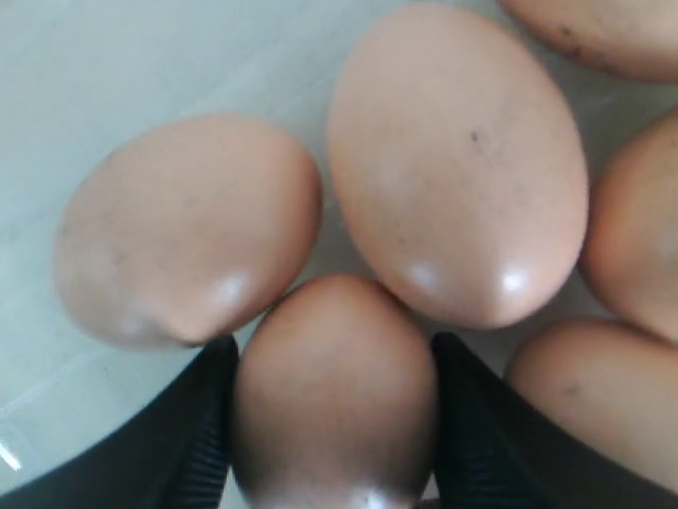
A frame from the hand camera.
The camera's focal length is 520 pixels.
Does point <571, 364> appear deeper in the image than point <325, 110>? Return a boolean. False
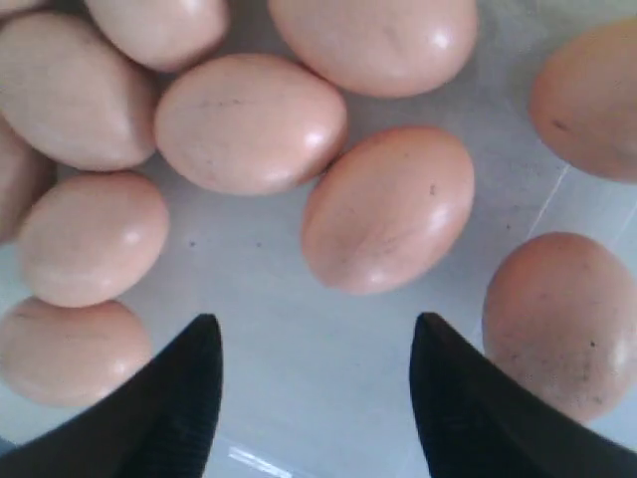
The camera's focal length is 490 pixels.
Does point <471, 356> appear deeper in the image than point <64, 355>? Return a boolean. False
